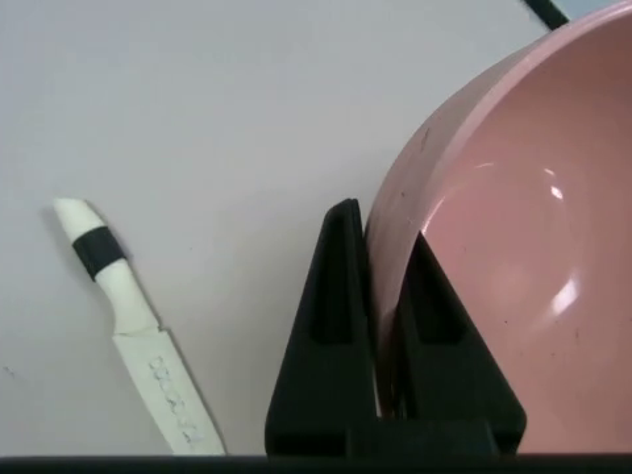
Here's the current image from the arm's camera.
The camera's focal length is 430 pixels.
Checking: how far is the white knife located at [144, 349] from my camera right now? Tell me briefly. Maybe 247mm.
what is distance of the surface at [400, 86] to the camera
Tell me briefly. I'd say 411mm.
From the camera's point of view, which is nearer: the surface at [28, 346] or the surface at [606, 379]? Tell me briefly. Looks like the surface at [606, 379].
More than 130mm between the camera and the surface at [256, 302]? (yes/no) Yes
